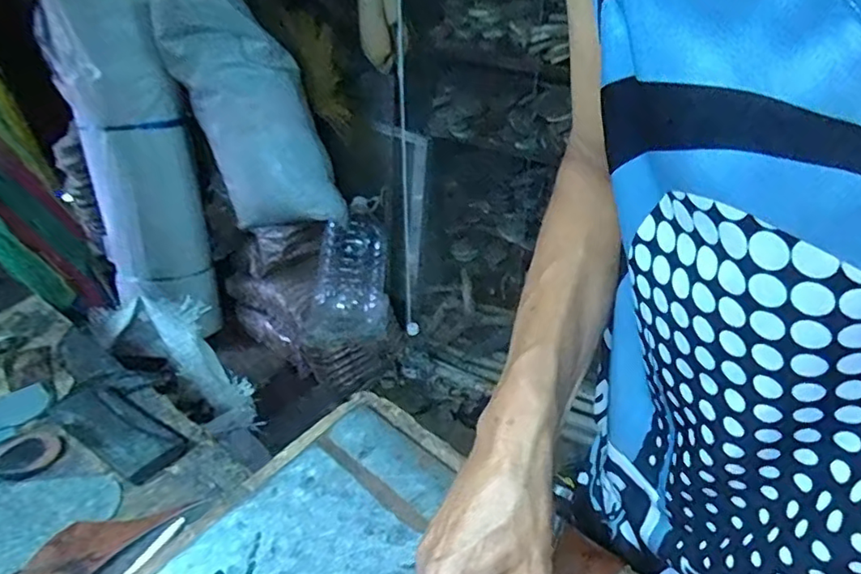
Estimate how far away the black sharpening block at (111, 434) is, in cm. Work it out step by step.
Endpoints: (72, 392), (167, 467)
Physical span ≈ 11.6 cm
Span in pixels = √((167 − 72)² + (467 − 392)²) = 121 px
Focal length ≈ 580 px
Distance = focal length × physical span ÷ span in pixels = 580 × 11.6 ÷ 121 = 55.6 cm
